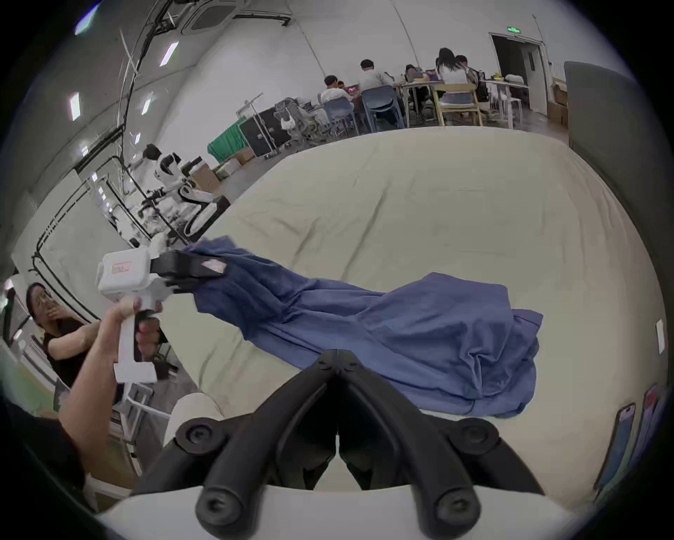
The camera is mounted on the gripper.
**Which is at less depth: pixel (x=388, y=213) or pixel (x=284, y=319)?**
Looking at pixel (x=388, y=213) and pixel (x=284, y=319), the camera sits closer to pixel (x=284, y=319).

**How far off is pixel (x=284, y=319) from pixel (x=471, y=375), in m?**
As the crow flies, pixel (x=471, y=375) to pixel (x=284, y=319) is 0.308 m.

**Estimate depth: pixel (x=294, y=195). Use m.**
The scene depth at pixel (x=294, y=195) is 0.774 m.

